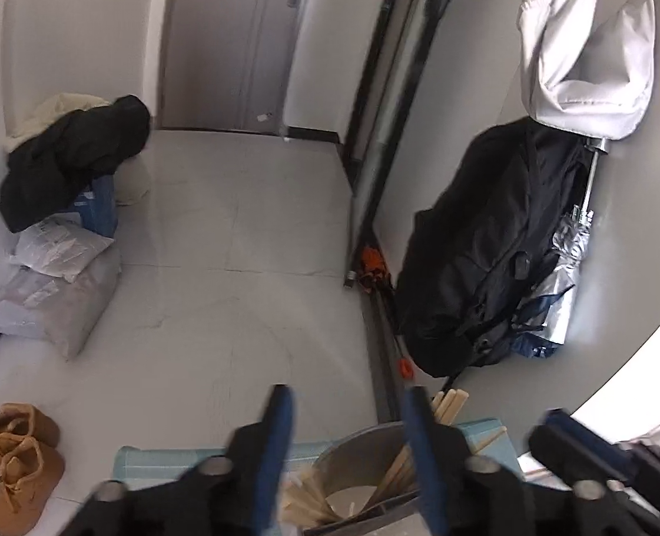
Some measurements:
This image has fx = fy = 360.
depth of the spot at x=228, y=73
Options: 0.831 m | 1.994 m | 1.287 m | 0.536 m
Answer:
1.994 m
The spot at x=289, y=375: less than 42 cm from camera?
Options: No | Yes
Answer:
No
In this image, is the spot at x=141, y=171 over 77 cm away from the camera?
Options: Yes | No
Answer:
Yes
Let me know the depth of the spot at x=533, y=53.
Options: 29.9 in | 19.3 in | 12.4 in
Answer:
12.4 in
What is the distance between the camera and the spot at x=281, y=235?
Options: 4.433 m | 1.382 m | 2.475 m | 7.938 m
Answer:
1.382 m
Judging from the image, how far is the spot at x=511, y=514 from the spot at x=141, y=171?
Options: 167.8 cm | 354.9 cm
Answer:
167.8 cm
